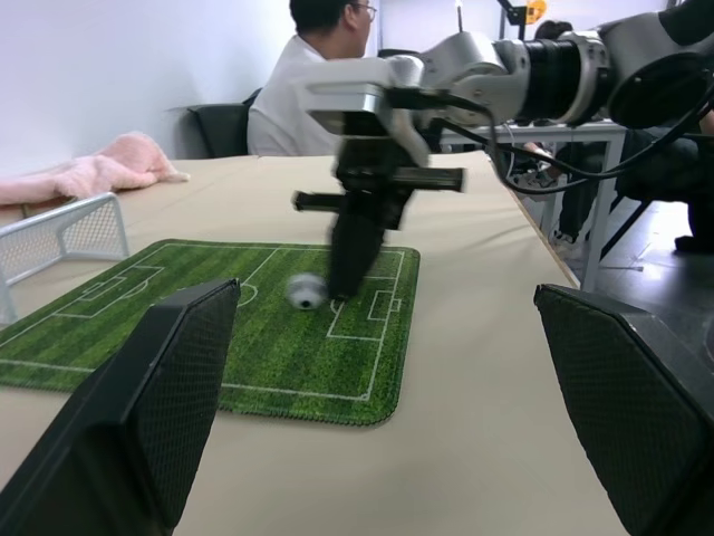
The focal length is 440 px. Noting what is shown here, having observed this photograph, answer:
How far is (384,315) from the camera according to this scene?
0.252 meters

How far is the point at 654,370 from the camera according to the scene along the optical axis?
0.065 m

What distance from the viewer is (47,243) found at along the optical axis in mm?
373

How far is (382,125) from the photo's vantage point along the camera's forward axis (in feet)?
0.788

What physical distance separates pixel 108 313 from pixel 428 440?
0.695 ft

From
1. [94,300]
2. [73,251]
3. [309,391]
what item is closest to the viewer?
[309,391]

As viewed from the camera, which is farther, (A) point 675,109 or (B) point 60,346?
(A) point 675,109

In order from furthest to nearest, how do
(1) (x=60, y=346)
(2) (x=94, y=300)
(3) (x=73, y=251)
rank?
(3) (x=73, y=251), (2) (x=94, y=300), (1) (x=60, y=346)

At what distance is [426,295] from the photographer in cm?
27.4

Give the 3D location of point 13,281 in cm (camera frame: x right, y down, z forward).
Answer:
(-25.5, 0.9, 32.3)

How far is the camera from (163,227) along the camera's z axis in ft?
1.433

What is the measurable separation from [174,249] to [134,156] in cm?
36.8

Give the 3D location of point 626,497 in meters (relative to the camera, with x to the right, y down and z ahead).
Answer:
(0.044, 0.037, 0.071)

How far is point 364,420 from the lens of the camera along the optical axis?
175mm

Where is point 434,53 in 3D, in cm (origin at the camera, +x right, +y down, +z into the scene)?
(5.3, -14.8, 29.9)

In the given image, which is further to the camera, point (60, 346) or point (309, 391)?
point (60, 346)

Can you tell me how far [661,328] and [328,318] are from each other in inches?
7.56

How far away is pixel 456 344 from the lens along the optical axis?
0.737ft

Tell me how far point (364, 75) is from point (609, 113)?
0.649 feet

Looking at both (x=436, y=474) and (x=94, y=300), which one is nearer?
(x=436, y=474)

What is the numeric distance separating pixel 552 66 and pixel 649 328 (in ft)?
0.930

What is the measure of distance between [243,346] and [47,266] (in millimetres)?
232

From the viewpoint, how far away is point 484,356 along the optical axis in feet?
0.705
